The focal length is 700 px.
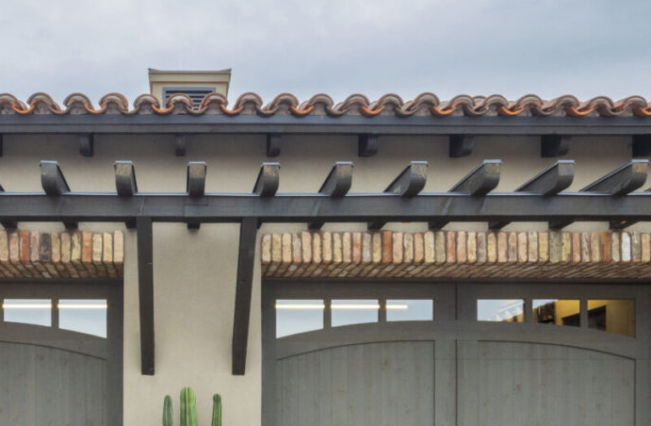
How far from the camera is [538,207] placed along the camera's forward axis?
4.34 metres

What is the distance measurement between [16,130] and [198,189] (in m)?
1.42

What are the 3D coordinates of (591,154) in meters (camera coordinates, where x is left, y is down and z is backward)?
(-1.75, -0.37, -5.40)

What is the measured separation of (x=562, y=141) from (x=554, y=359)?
1.63 m

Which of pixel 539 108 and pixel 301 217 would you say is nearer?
pixel 301 217

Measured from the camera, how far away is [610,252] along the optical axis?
4.92 meters

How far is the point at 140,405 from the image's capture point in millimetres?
4429

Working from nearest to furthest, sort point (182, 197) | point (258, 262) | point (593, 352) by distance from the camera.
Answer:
1. point (182, 197)
2. point (258, 262)
3. point (593, 352)

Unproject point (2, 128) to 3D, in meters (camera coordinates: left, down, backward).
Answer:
(2.06, -0.55, -4.27)

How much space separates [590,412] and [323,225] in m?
2.55

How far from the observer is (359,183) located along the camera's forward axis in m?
5.02

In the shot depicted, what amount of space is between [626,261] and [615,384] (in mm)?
1203

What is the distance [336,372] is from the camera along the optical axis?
17.3 ft

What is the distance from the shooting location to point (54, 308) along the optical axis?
4.89 meters

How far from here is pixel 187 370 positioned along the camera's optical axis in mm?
4546

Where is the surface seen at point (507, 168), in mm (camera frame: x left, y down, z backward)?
(-1187, -278, -5275)

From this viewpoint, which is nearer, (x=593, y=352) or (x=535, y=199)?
(x=535, y=199)

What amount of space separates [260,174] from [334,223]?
917 millimetres

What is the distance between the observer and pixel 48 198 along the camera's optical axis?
148 inches

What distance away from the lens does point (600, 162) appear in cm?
541

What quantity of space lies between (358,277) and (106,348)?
191 cm

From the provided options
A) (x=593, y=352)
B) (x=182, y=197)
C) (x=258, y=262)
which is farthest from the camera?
(x=593, y=352)

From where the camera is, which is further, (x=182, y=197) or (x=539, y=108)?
(x=539, y=108)
